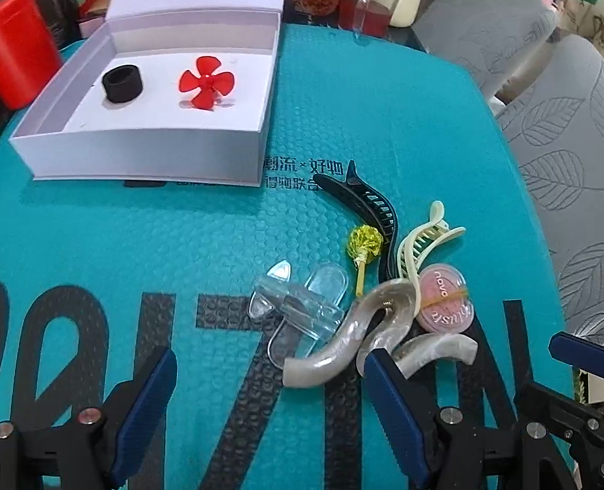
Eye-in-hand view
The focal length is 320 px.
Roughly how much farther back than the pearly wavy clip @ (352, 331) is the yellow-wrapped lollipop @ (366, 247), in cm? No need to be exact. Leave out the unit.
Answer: 4
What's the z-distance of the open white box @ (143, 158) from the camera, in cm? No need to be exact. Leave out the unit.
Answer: 21
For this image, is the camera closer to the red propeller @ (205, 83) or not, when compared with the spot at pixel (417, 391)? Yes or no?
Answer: No
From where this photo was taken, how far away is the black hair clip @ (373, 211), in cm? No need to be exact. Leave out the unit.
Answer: 23
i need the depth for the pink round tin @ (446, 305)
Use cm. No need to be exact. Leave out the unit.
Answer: 21
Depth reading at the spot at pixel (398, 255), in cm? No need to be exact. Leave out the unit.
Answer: 22
